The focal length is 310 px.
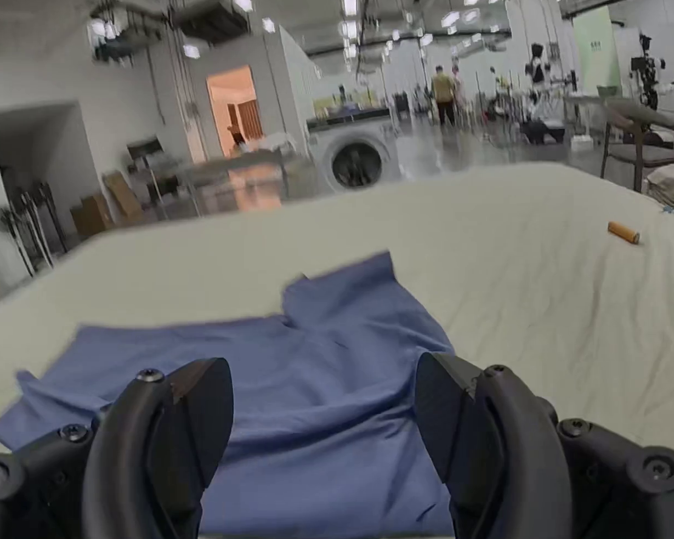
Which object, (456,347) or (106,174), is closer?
(456,347)

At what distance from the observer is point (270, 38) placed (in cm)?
546.5

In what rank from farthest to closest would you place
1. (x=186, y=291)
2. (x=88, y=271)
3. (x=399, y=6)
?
1. (x=399, y=6)
2. (x=88, y=271)
3. (x=186, y=291)

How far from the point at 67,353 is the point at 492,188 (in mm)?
1085

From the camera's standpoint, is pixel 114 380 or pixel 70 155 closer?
pixel 114 380

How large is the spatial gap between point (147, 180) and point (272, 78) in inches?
139.29

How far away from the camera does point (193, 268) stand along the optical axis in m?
0.71

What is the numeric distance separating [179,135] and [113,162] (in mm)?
1724

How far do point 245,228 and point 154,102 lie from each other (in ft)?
22.42

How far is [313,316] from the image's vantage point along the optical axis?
1.421ft

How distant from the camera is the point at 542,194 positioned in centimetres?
68.3

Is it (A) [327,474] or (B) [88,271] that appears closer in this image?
(A) [327,474]

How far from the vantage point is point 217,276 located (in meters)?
0.64

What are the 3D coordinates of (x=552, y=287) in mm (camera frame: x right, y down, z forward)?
(310, 37, 384)

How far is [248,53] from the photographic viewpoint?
18.393ft

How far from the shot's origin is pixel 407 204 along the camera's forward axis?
824 millimetres

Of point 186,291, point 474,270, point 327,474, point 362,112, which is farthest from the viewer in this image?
point 362,112

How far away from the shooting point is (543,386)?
261 millimetres

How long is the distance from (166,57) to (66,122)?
265.7 centimetres

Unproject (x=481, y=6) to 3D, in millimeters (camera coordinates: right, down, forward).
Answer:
(4091, -6922, 5767)

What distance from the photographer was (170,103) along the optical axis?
5.50 m

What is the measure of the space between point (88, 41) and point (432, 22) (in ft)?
28.54

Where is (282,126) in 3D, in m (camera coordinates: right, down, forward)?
(-1.241, -3.186, 6.430)
